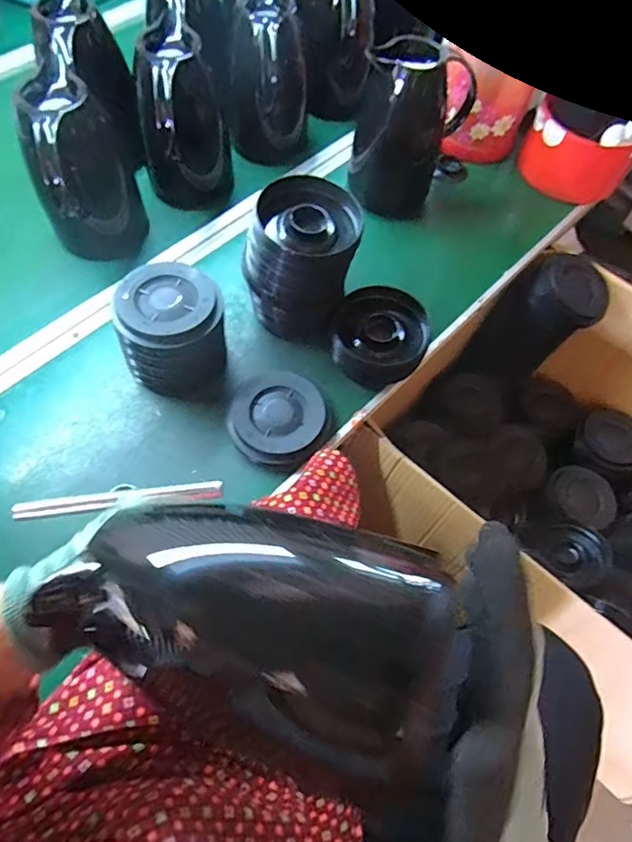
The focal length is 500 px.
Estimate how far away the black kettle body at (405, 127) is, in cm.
73.0
